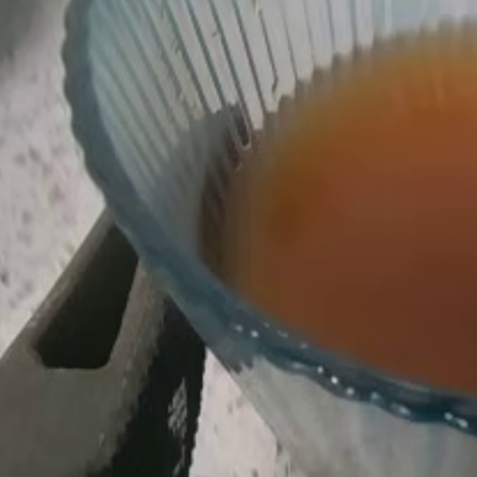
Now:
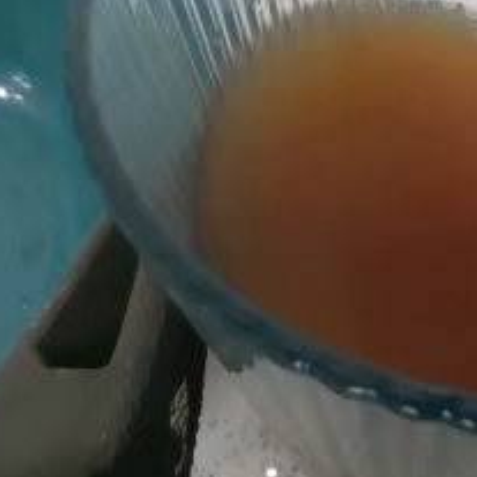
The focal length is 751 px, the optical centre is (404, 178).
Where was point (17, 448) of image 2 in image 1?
on the gripper
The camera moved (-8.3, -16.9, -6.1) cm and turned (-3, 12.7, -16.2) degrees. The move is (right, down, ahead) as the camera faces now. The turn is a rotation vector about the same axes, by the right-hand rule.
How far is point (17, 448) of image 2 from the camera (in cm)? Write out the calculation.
Same point in image 1: it moves with the camera, so can't triangulate
Depth ~ 6.8 cm
